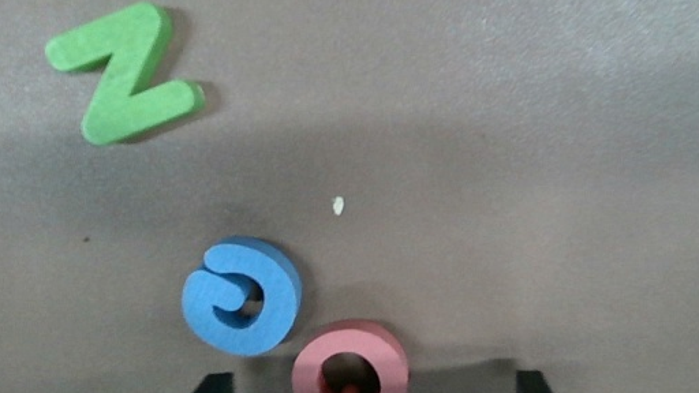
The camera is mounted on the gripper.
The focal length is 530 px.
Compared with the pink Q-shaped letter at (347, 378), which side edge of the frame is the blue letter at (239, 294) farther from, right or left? right
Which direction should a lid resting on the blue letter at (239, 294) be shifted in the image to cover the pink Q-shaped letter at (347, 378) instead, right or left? right
